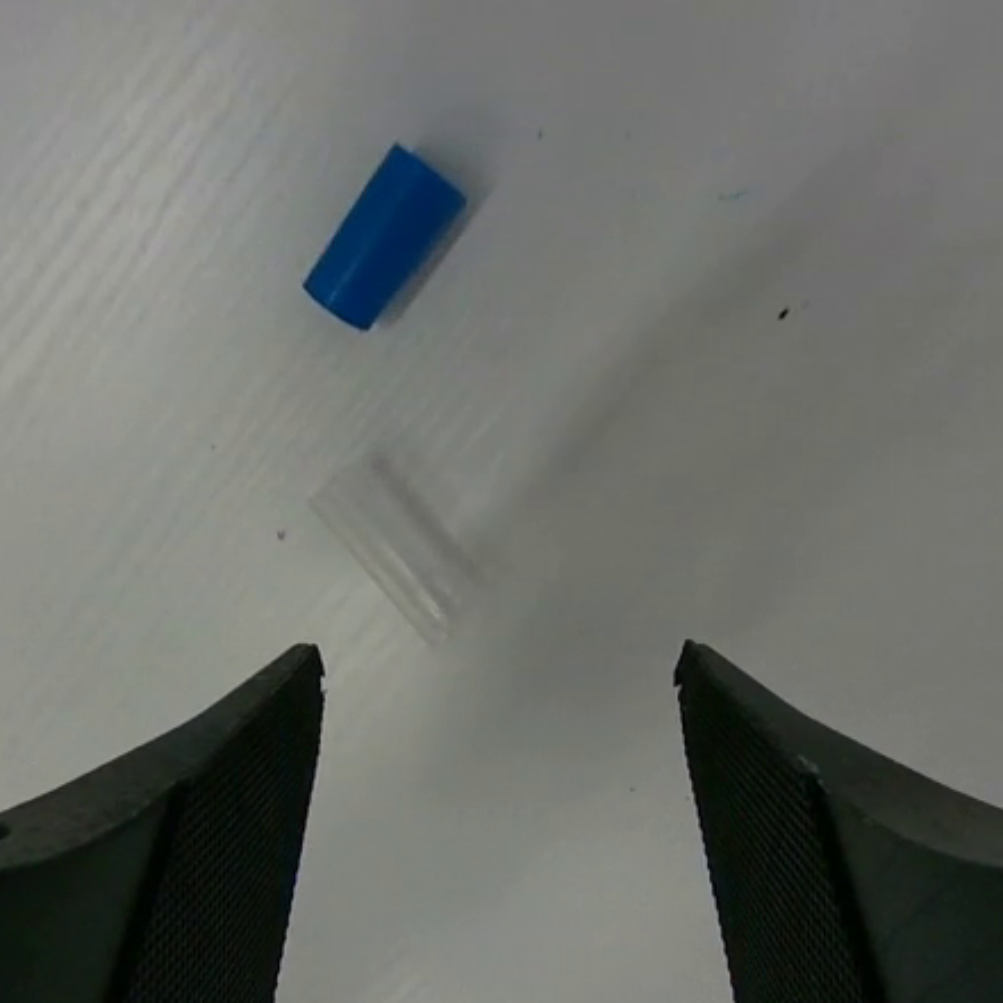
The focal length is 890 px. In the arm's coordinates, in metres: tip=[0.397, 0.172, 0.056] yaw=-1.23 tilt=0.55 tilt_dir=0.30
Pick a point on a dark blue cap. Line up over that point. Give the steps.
Dark blue cap: at (408, 205)
Where the gripper would land: (493, 576)
Gap right in the picture ≈ -0.014 m
Gap up in the picture ≈ 0.074 m
Picture right, in the arm's axes = (cos(yaw), sin(yaw)) = (cos(-1.23), sin(-1.23)) = (0.334, -0.942)
Picture up, in the arm's axes = (-sin(yaw), cos(yaw)) = (0.942, 0.334)
Move = gap right · picture right + gap up · picture up = -0.014 · (0.334, -0.942) + 0.074 · (0.942, 0.334) = (0.065, 0.038) m
New position = tip + move = (0.397, 0.172) + (0.065, 0.038) = (0.462, 0.210) m
Distance to move = √(0.065² + 0.038²) = 0.075 m
Lined up before moving (within 0.02 m)? 0.075 ≥ 0.02, so no
